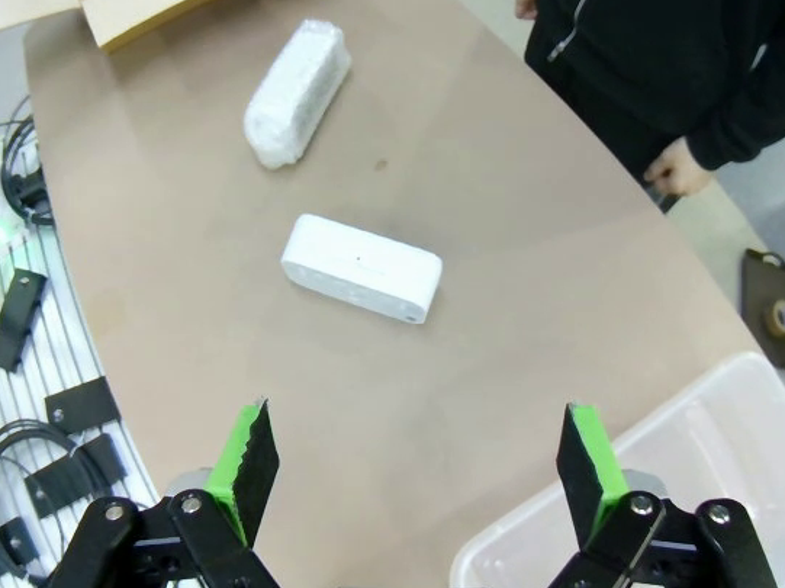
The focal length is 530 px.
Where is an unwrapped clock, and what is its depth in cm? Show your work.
Position in the image: (359, 264)
Opposite edges: (286, 242), (434, 293)
Size in pixels = sqrt((434 - 286)^2 + (293 - 242)^2) = 157 px
Physical size ≈ 13.3 cm
Distance from the camera = focal length * physical size / size in pixels = 530 * 13.3 / 157 = 44.9 cm
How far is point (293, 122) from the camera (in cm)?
49.8
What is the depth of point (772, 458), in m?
0.386
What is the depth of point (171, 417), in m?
0.450
